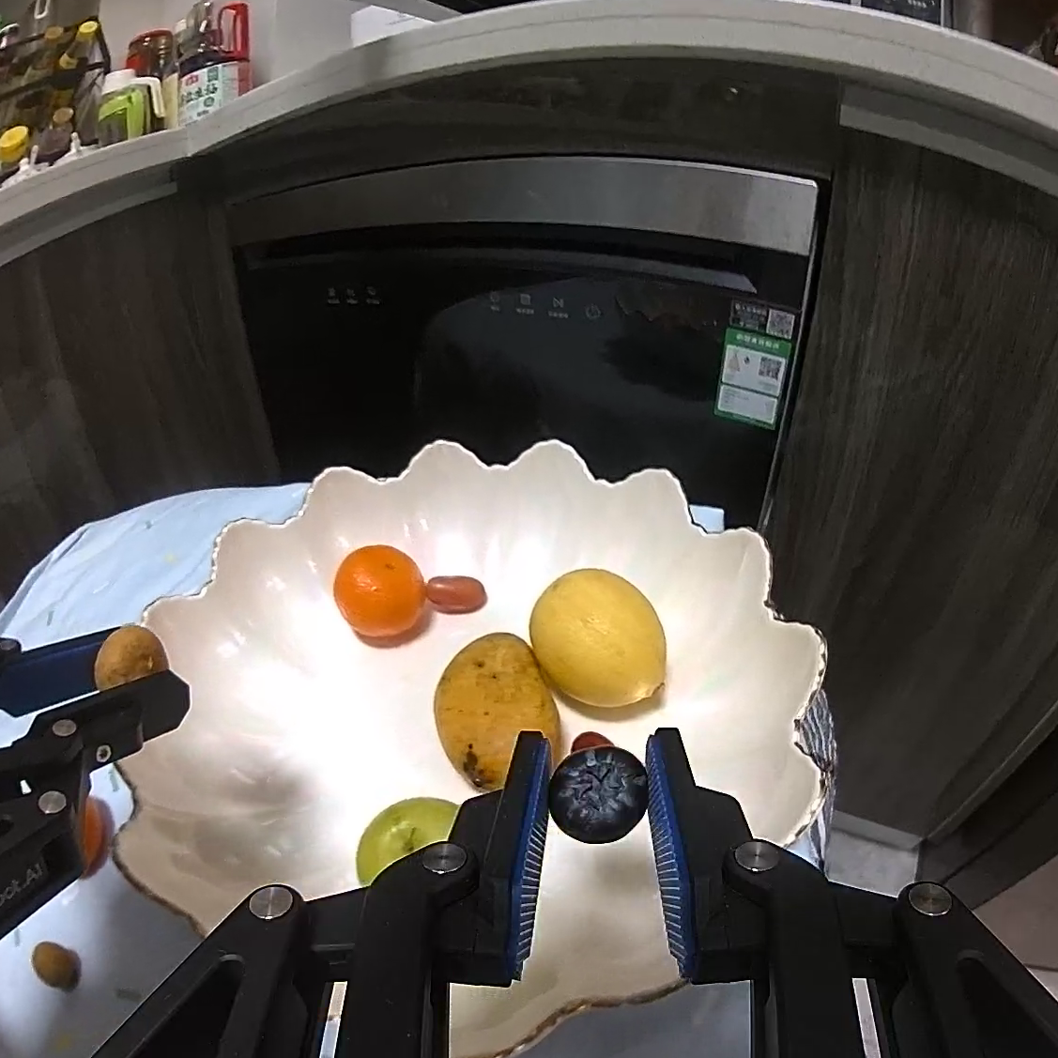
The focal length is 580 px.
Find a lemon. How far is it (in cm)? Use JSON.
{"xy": [595, 632], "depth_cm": 22.3}
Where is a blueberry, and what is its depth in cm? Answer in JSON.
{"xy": [600, 789], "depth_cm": 11.0}
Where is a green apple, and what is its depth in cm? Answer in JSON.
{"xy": [412, 823], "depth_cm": 16.5}
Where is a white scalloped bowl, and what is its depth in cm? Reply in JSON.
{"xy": [308, 729], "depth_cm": 23.9}
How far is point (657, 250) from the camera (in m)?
0.328
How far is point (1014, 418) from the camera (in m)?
0.286
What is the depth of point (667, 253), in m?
0.326
